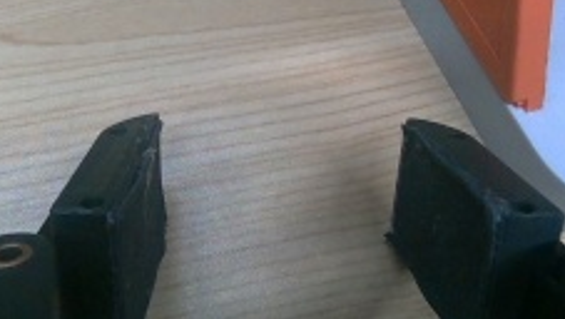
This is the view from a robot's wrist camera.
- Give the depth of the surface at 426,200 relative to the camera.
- 8.7 cm
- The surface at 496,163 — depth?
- 8.4 cm
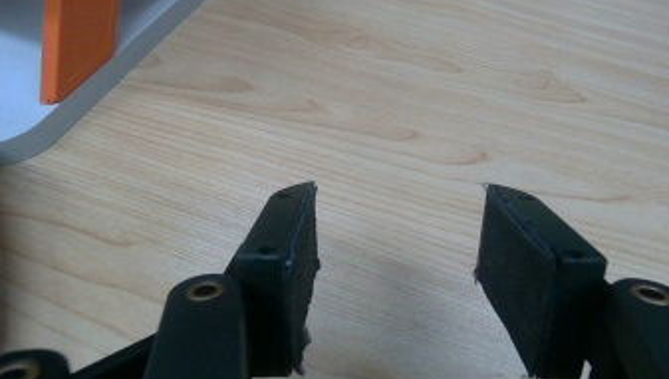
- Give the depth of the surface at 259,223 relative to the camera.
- 8.8 cm
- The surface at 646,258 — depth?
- 16.6 cm
